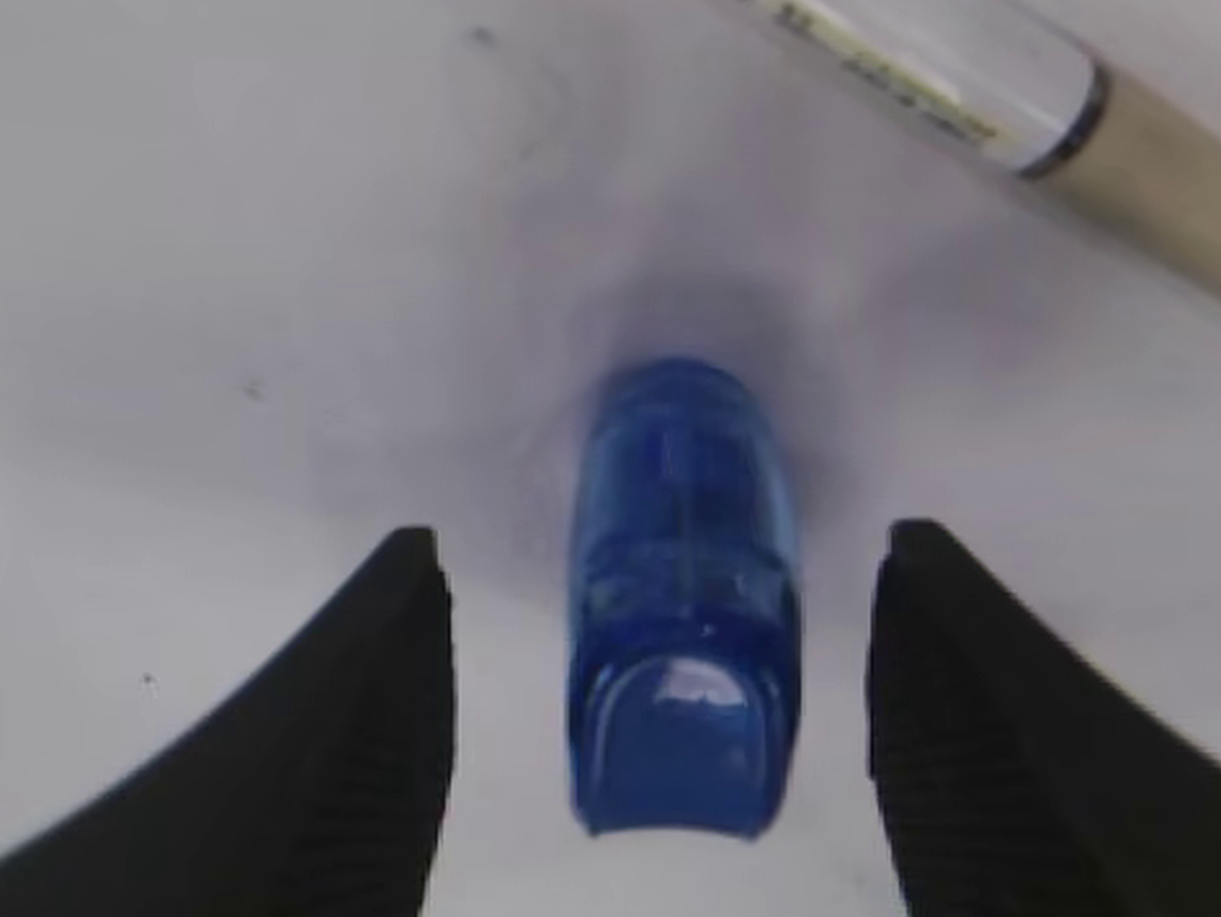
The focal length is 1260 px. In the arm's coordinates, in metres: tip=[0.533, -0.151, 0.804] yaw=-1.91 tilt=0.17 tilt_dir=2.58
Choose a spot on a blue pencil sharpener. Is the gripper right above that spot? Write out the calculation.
Blue pencil sharpener: at (681, 593)
Going straight down, the gripper lands at: (654, 562)
Gap right in the picture ≈ 0.003 m
Gap up in the picture ≈ 0.014 m, after correcting for the viewing angle (in raw pixels, the point is below the landing spot)
Picture right, in the arm's axes = (cos(yaw), sin(yaw)) = (cos(-1.91), sin(-1.91)) = (-0.333, -0.943)
Picture up, in the arm's axes = (-sin(yaw), cos(yaw)) = (0.943, -0.333)
Move = gap right × picture right + gap up × picture up = 0.003 × (-0.333, -0.943) + 0.014 × (0.943, -0.333) = (0.012, -0.007) m
Goal = tip + move = (0.533, -0.151) + (0.012, -0.007) = (0.545, -0.158) m
Length of the move = √(0.012² + (-0.007)²) = 0.014 m
Lined up (within 0.02 m)? 0.014 < 0.02, so yes
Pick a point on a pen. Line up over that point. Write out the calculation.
Pen: at (974, 91)
Going straight down, the gripper lands at: (654, 562)
Gap right in the picture ≈ 0.027 m
Gap up in the picture ≈ 0.044 m
Picture right, in the arm's axes = (cos(yaw), sin(yaw)) = (cos(-1.91), sin(-1.91)) = (-0.333, -0.943)
Picture up, in the arm's axes = (-sin(yaw), cos(yaw)) = (0.943, -0.333)
Move = gap right × picture right + gap up × picture up = 0.027 × (-0.333, -0.943) + 0.044 × (0.943, -0.333) = (0.033, -0.040) m
Goal = tip + move = (0.533, -0.151) + (0.033, -0.040) = (0.566, -0.191) m
Length of the move = √(0.033² + (-0.040)²) = 0.052 m
Lined up already (within 0.02 m)? 0.052 ≥ 0.02, so no
